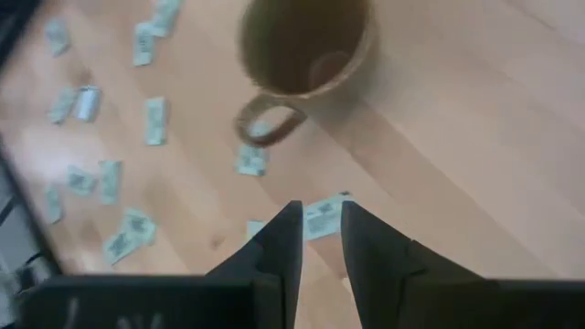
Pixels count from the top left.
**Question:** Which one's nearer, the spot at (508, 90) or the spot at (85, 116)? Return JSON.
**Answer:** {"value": "spot at (508, 90)"}

